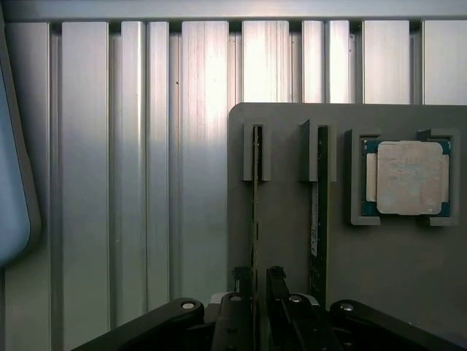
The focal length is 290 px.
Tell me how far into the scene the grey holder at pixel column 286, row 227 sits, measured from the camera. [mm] Roughly 179 millimetres
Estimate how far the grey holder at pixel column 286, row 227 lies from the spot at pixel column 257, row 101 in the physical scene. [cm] Roughly 8.3 centimetres
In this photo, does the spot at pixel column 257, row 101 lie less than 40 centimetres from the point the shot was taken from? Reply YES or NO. YES
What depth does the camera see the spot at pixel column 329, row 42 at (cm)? Roughly 18.7 centimetres
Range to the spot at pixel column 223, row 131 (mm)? Roughly 187 millimetres
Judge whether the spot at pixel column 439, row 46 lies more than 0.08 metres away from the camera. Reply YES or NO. YES
